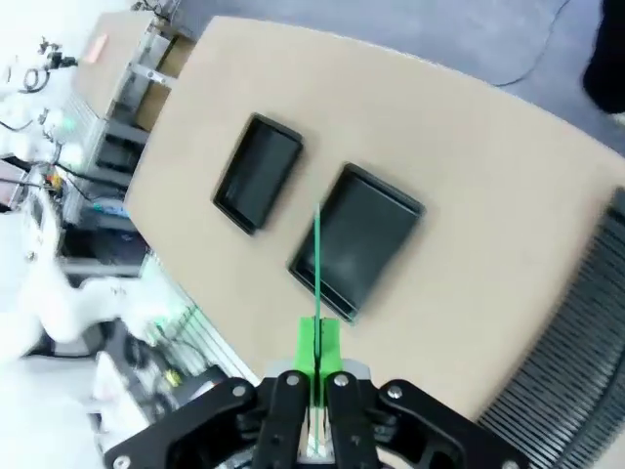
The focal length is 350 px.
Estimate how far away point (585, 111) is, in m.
0.979
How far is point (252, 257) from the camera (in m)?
0.620
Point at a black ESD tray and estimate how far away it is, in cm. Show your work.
Pixel: (264, 160)
Opposite edges: (232, 220), (280, 124)
Apparent span = sqrt((280 - 232)^2 + (220 - 124)^2) = 107 px
Real span: about 18.8 cm
Distance = focal length * real span / apparent span = 350 * 18.8 / 107 = 61.5 cm
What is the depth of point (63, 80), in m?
2.201
